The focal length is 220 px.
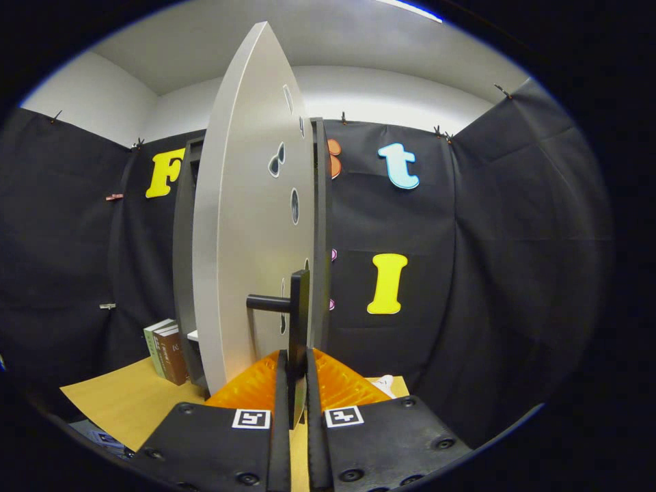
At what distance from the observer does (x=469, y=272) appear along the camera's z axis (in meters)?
0.786

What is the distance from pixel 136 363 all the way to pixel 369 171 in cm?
133.7

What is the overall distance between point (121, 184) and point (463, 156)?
5.570 ft

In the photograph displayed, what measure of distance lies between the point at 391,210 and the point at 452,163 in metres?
0.422

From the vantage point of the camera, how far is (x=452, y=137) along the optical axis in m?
0.817

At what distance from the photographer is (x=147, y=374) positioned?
1.623ft

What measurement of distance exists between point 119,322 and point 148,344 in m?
0.473

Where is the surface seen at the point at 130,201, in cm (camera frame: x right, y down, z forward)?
(-98.7, -28.5, 79.5)

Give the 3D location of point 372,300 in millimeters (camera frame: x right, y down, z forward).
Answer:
(180, 243, 856)

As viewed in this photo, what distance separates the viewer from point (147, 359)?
59.6 cm

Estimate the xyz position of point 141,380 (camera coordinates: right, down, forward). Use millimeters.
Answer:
(-645, 564, 442)

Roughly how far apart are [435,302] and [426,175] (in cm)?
61.3

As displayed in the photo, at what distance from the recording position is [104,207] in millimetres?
685

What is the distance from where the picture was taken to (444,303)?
0.856m

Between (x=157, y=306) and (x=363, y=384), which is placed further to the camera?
(x=157, y=306)

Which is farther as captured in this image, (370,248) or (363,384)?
(370,248)

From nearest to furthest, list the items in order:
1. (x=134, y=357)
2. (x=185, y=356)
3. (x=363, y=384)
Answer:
(x=363, y=384), (x=185, y=356), (x=134, y=357)

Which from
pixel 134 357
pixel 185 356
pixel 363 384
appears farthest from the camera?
pixel 134 357

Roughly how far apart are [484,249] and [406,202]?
0.378m

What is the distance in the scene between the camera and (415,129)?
863 mm

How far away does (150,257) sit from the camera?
799 millimetres

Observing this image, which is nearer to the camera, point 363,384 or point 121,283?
point 363,384

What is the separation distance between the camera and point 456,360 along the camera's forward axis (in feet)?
2.495
